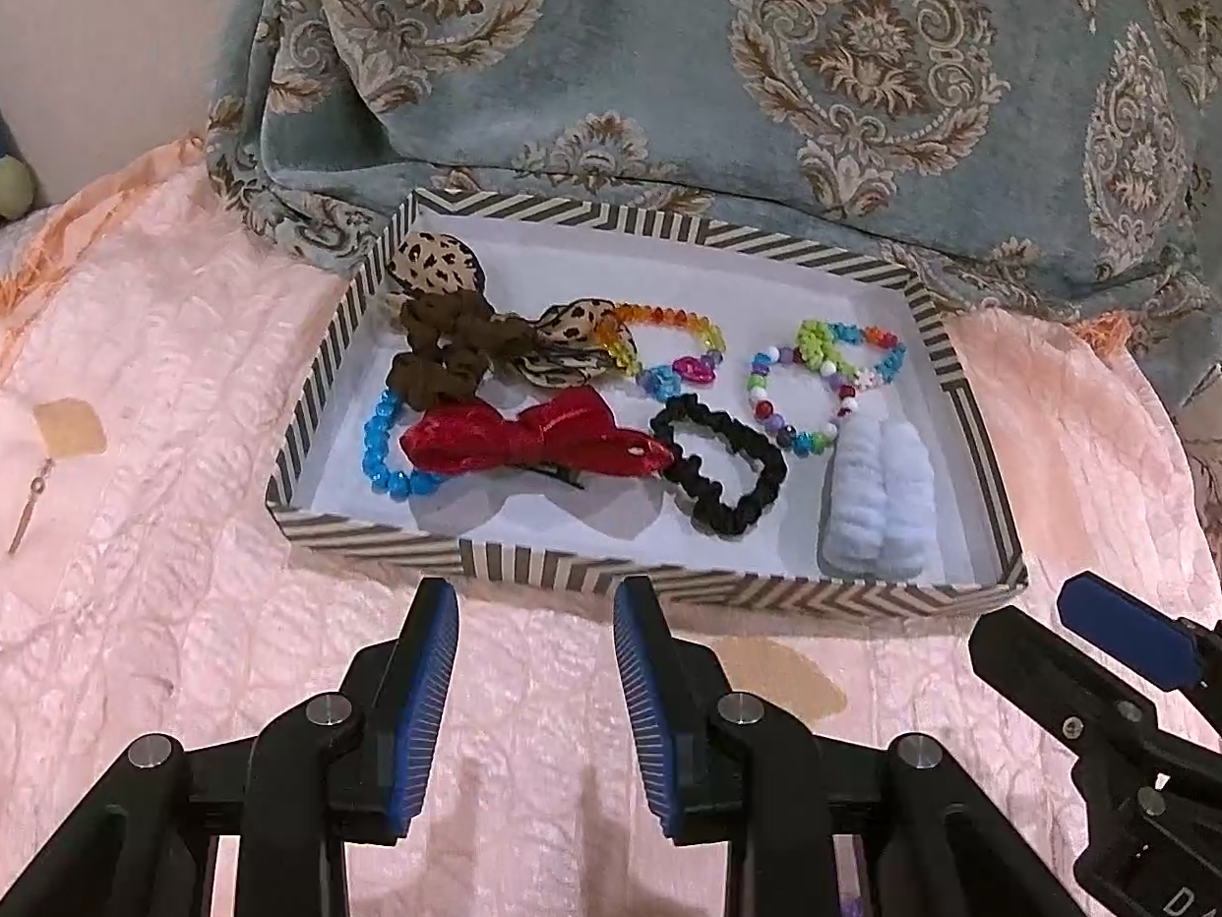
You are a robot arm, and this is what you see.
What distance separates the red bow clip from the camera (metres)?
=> 0.252m
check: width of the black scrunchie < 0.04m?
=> no
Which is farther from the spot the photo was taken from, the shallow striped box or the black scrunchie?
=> the shallow striped box
